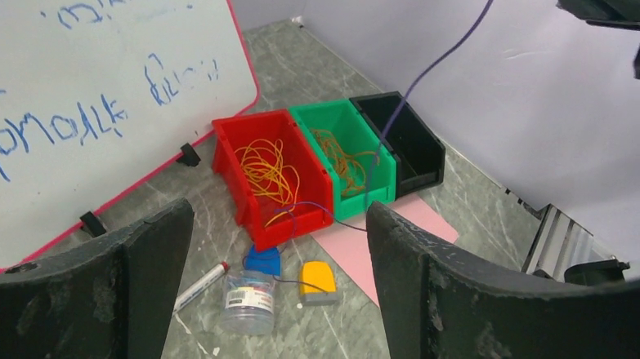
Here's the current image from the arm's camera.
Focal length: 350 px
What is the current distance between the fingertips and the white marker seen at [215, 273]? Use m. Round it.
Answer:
0.31 m
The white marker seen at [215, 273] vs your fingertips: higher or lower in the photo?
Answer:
lower
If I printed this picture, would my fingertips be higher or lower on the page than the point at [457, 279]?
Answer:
higher
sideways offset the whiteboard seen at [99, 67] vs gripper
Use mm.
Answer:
left by 213 mm
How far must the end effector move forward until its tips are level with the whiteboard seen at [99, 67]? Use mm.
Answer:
250 mm
